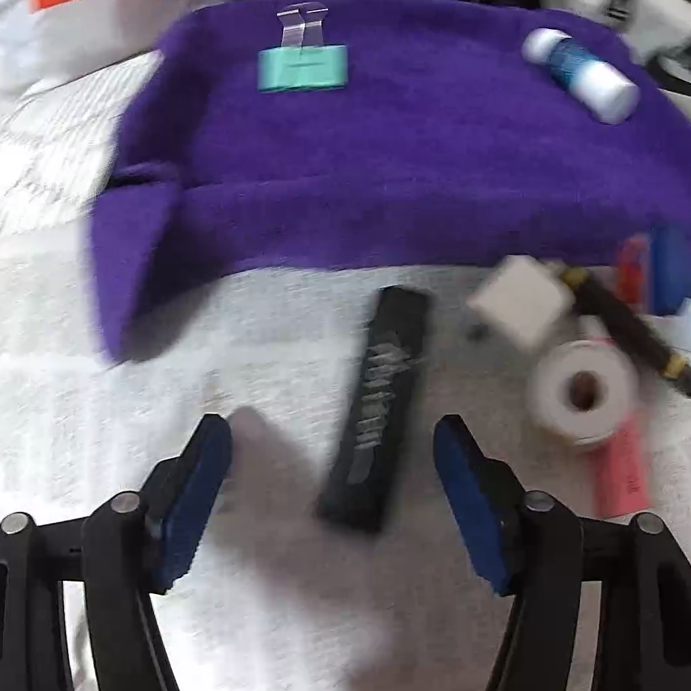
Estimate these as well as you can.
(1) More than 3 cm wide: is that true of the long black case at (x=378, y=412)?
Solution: No
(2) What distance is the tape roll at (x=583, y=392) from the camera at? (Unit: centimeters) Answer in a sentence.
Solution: The tape roll at (x=583, y=392) has a depth from the camera of 10.8 cm.
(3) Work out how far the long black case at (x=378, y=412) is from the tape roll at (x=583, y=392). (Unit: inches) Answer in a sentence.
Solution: distance from the long black case at (x=378, y=412) to the tape roll at (x=583, y=392) is roughly 2.6 in
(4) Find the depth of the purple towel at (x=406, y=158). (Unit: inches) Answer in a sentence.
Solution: The purple towel at (x=406, y=158) sits 6.8 in from the camera.
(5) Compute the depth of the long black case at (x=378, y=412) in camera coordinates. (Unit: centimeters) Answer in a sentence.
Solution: Seen from the camera, the long black case at (x=378, y=412) lies at a depth of 11.7 cm.
